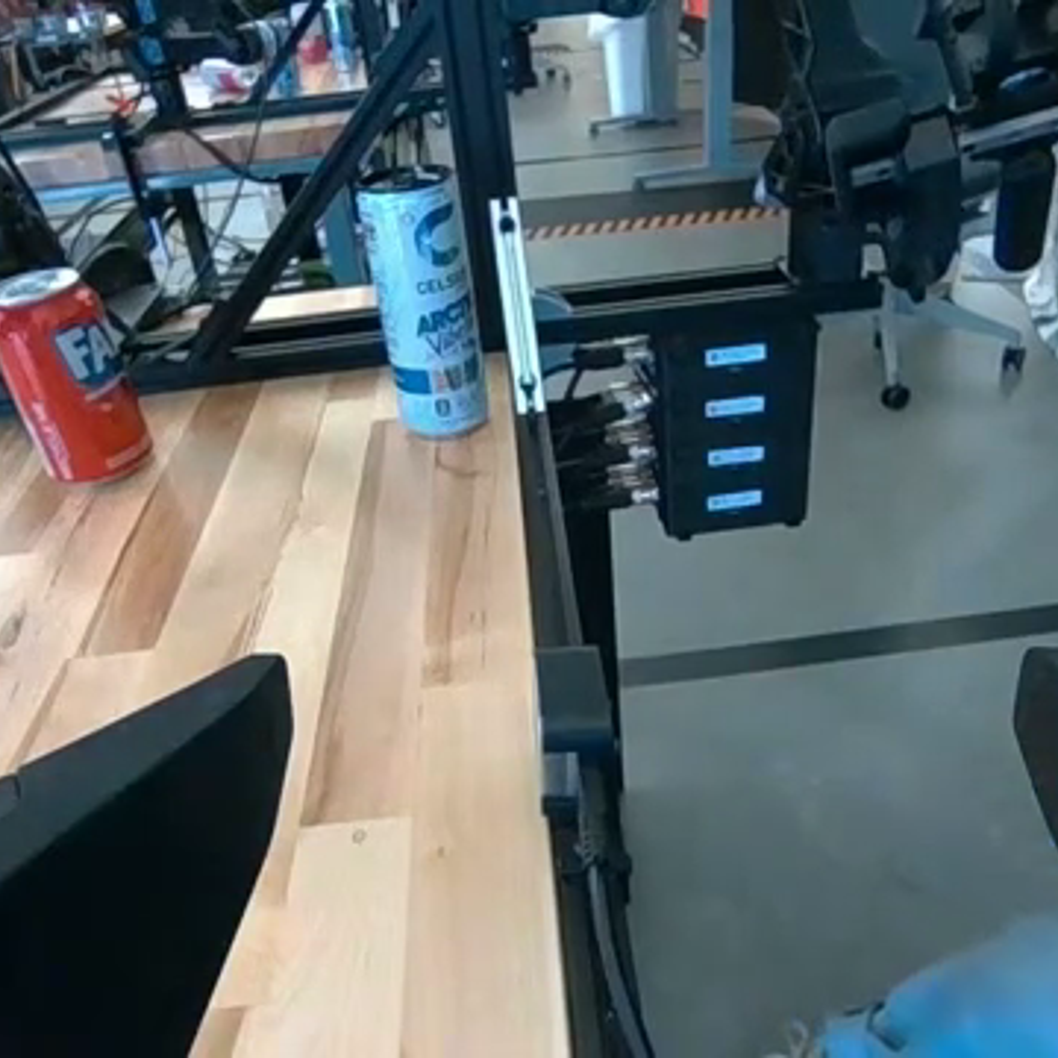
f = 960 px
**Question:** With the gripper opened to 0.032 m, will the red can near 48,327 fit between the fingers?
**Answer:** no

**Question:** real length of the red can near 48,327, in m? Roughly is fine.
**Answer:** around 0.13 m

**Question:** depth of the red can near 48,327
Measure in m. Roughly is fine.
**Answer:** around 0.55 m

